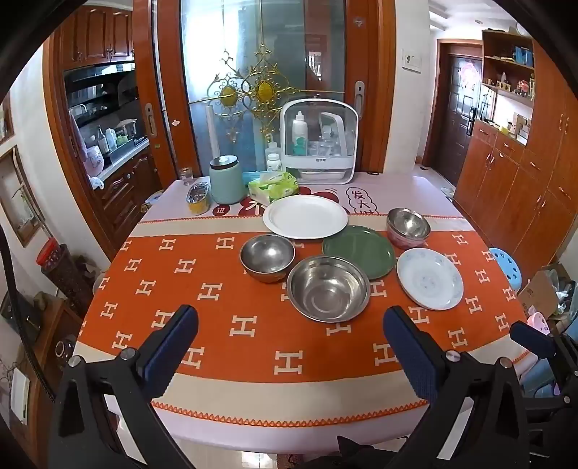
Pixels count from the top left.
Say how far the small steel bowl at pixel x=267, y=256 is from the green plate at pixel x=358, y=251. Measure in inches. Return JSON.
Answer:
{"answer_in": 8.5}
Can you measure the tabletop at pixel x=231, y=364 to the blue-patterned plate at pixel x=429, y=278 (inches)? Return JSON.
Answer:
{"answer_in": 18.0}
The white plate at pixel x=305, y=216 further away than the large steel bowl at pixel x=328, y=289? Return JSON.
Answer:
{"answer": true}
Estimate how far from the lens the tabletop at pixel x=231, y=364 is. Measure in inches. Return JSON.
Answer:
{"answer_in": 13.0}
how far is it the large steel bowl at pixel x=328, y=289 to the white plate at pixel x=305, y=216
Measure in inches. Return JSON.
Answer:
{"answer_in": 10.2}
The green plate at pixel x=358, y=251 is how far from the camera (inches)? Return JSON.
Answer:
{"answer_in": 20.3}
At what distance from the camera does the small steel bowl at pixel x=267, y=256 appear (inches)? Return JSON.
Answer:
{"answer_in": 18.7}
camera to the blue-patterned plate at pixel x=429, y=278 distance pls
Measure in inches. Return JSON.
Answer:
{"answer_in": 17.3}
